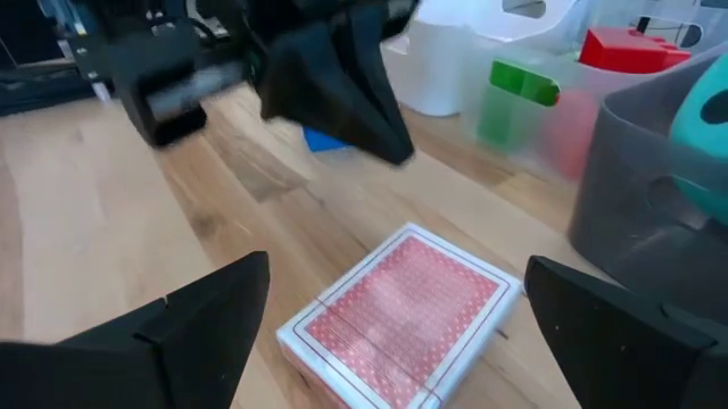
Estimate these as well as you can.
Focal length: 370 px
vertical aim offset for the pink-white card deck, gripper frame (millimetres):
down by 43
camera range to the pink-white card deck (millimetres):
158
